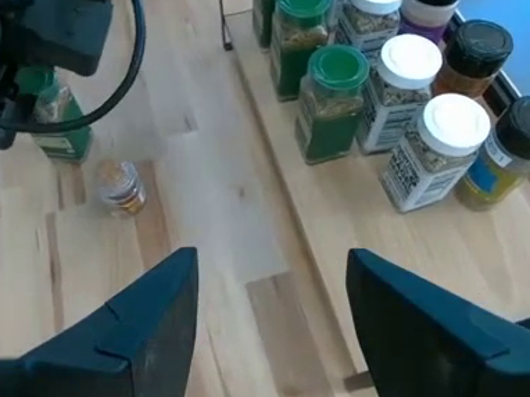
1. Quick one: depth of the green cap at pixel column 337, row 63?
33.4 cm.
2. Give the two-axis move, ignoring depth, that centers the gripper on the green cap at pixel column 337, row 63.
6.7 cm to the right, 2.6 cm up.
3. Does the white-capped jar at pixel column 436, row 151 appear on the left or right relative to the tool tip?
Right.
